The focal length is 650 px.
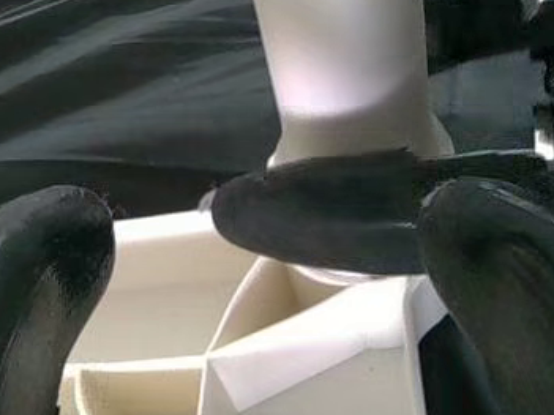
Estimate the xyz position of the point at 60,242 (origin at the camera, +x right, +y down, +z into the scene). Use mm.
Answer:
(-27, 4, 79)

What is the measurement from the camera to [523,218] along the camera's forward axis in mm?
80

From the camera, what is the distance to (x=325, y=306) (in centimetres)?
17.0

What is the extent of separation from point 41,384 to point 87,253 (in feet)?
0.06

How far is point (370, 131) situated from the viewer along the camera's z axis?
0.16 m

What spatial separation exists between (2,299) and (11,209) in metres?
0.02

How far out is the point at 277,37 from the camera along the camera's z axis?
0.486 ft

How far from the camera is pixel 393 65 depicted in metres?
0.15

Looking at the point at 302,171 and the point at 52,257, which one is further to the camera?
the point at 302,171

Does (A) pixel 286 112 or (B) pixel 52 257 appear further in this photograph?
(A) pixel 286 112

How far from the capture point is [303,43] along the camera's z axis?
0.476 ft

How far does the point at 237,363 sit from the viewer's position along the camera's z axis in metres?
0.17

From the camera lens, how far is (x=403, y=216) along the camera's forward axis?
0.447 feet

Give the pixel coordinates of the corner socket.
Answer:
(313, 278)

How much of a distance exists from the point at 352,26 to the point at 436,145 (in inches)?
1.65

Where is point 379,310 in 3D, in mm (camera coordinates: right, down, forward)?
(26, 26, 169)

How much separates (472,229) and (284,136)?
8.5 cm
